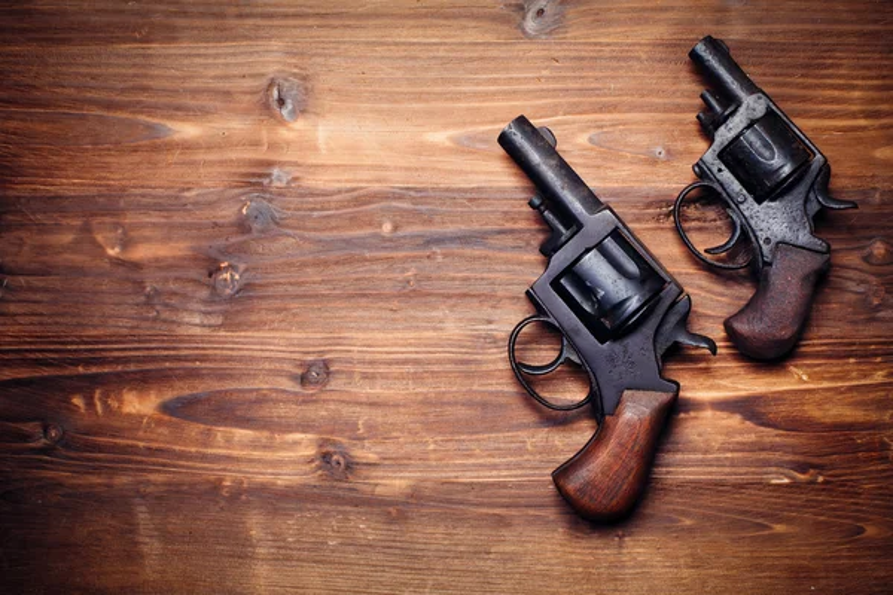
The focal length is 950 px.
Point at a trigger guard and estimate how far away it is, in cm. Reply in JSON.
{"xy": [545, 368], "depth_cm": 43.6}
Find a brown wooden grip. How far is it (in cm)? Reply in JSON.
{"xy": [615, 458], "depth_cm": 41.7}
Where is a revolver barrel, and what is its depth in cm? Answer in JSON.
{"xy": [548, 173], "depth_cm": 43.3}
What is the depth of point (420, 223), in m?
0.463
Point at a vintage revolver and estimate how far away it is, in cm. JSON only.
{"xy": [600, 327], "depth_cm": 42.0}
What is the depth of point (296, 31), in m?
0.471
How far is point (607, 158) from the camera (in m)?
0.463
